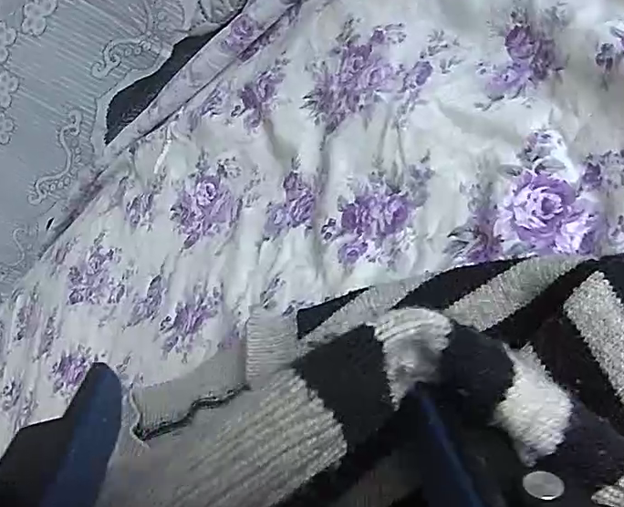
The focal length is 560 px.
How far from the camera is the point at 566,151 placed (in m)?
0.201

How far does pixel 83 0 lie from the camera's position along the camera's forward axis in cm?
53.2

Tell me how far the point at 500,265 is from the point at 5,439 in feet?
1.735

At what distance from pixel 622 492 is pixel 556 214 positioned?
11.9cm

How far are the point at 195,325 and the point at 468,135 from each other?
20.5cm

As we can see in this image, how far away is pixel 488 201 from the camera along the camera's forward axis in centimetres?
21.8

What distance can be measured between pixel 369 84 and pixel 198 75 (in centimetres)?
20.6

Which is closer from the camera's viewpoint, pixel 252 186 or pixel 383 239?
pixel 383 239

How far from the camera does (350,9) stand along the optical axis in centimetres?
32.6

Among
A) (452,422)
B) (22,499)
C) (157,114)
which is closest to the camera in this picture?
(22,499)

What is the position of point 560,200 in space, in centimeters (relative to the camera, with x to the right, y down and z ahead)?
(9.3, -1.9, 19.4)

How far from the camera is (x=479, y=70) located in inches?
9.97

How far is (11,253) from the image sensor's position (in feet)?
2.563

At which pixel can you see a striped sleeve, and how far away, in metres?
(489, 377), 0.103 metres

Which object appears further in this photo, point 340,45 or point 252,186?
point 252,186

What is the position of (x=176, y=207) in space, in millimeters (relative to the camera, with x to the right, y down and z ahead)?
(-108, -36, 437)

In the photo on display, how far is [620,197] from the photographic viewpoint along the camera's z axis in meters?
0.173

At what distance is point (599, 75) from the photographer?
0.193m
